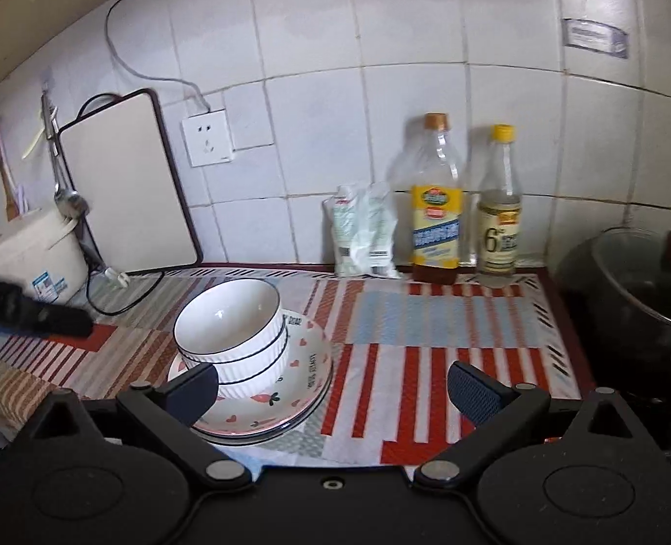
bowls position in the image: (231, 331)
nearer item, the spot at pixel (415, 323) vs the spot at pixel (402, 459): the spot at pixel (402, 459)
